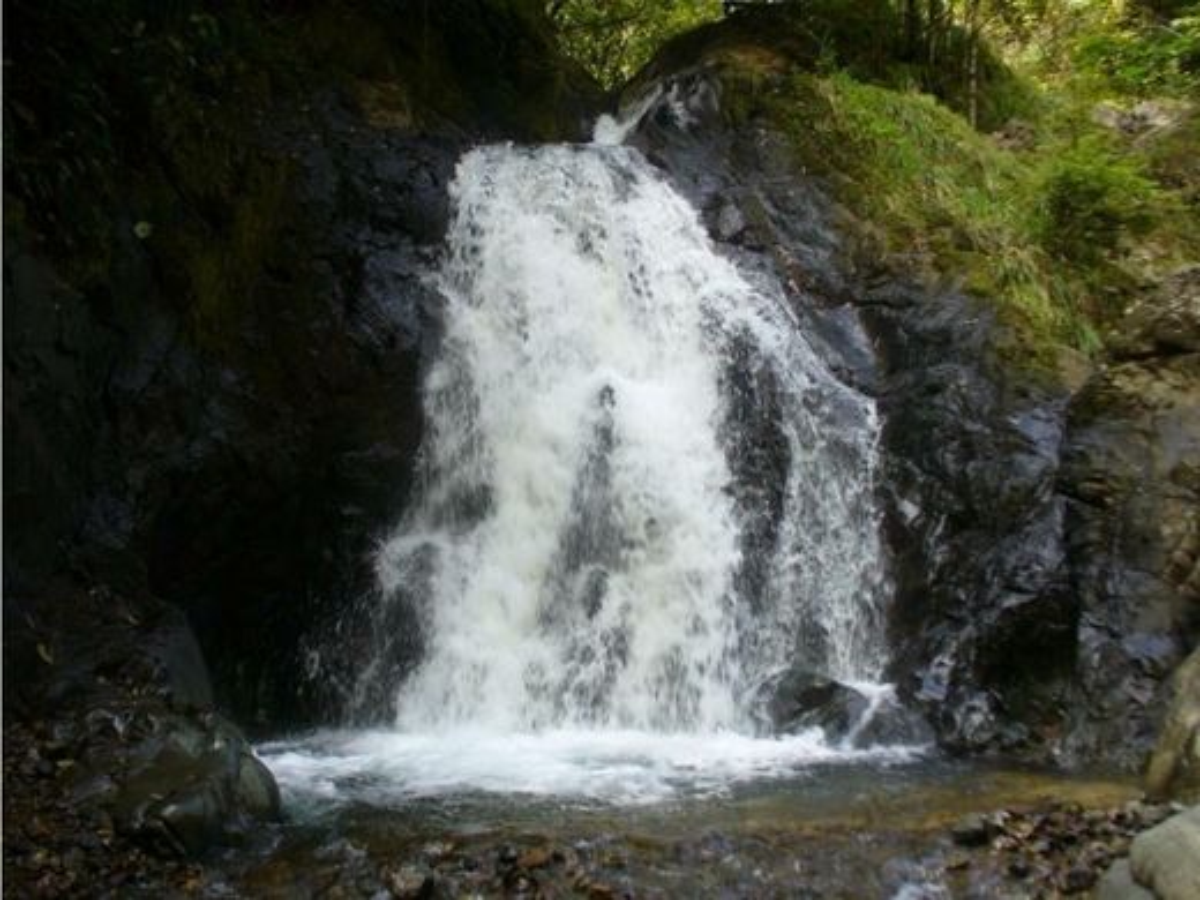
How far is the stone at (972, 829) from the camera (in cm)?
550.0
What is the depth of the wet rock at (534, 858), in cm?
504.1
